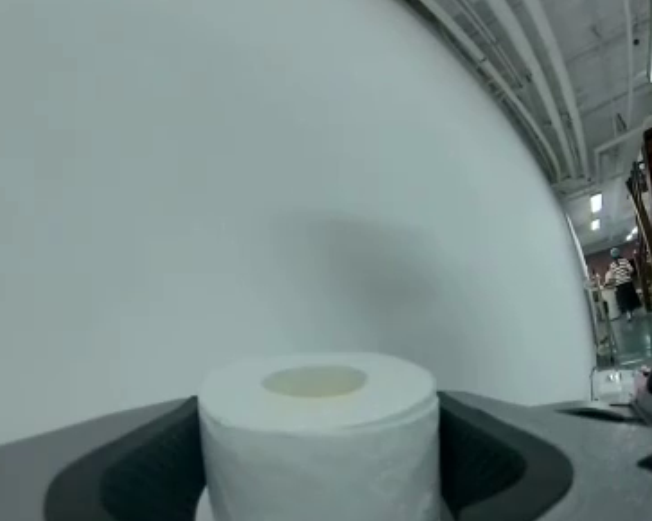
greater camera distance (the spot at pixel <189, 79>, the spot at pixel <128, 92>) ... The spot at pixel <189, 79>
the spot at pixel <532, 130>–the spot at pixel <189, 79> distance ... 273.1 cm
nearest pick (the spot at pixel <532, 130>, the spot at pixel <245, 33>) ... The spot at pixel <245, 33>
